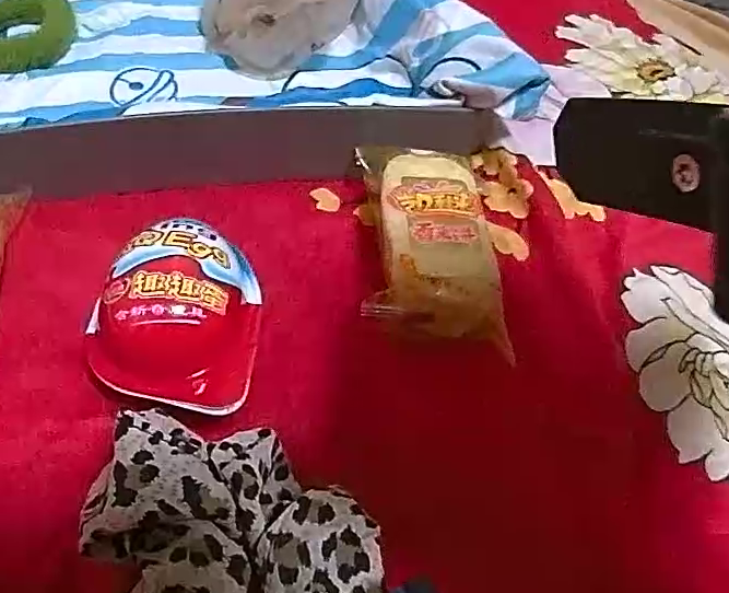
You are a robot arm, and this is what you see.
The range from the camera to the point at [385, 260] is 0.236 m.
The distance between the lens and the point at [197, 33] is 0.360 m.
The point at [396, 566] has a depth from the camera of 0.176 m.
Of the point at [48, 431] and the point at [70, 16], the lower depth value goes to the point at [48, 431].
